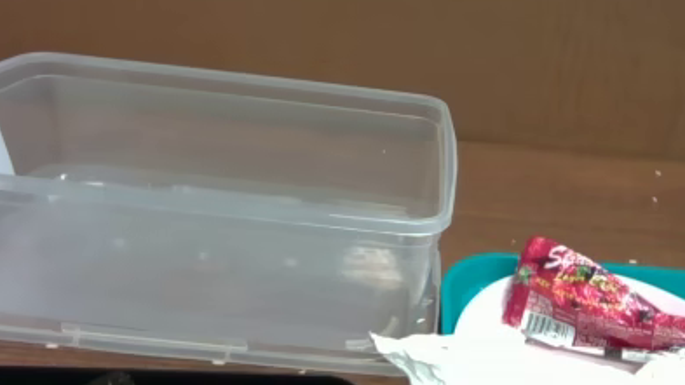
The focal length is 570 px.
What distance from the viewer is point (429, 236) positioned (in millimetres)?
261

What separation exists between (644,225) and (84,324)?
43.4cm

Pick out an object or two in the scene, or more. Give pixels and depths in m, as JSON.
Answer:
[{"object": "wrapper", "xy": [614, 309], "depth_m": 0.306}]

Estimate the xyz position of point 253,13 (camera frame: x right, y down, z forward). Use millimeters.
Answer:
(-85, -175, 572)

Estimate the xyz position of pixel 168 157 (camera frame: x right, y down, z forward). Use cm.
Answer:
(-13.7, -2.7, 47.3)

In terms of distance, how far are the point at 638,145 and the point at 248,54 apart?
1.414 ft

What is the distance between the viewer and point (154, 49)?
60.3 centimetres

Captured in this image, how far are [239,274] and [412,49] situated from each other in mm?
350

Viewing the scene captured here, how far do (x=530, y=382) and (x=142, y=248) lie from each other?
216 millimetres

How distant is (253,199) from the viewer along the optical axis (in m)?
0.468

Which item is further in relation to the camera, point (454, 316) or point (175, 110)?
point (175, 110)

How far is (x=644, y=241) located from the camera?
1.466 feet

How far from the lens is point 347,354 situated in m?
0.320

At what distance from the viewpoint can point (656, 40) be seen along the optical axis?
539 millimetres

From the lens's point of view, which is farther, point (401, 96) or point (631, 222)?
point (631, 222)

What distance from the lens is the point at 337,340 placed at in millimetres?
320

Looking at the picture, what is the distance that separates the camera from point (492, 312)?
0.338 m
